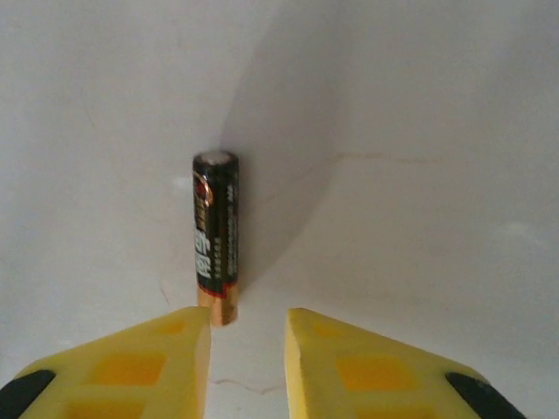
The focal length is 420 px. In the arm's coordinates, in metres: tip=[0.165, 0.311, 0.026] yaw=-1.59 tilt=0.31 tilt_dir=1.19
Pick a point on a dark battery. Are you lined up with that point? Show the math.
Dark battery: pixel (214, 236)
Spot straight below the gripper: (263, 294)
Gap right in the image: about -0.009 m
Gap up in the image: about 0.019 m
Image right, in the arm's axes = (cos(yaw), sin(yaw)) = (cos(-1.59), sin(-1.59)) = (-0.019, -1.000)
Image up, in the arm's axes = (-sin(yaw), cos(yaw)) = (1.000, -0.019)
Move = gap right * image right + gap up * image up = -0.009 * (-0.019, -1.000) + 0.019 * (1.000, -0.019) = (0.019, 0.009) m
Goal = tip + move = (0.165, 0.311) + (0.019, 0.009) = (0.184, 0.320) m
Distance to move = sqrt(0.019^2 + 0.009^2) = 0.021 m
Lined up (within 0.02 m)? 0.021 >= 0.02, so no
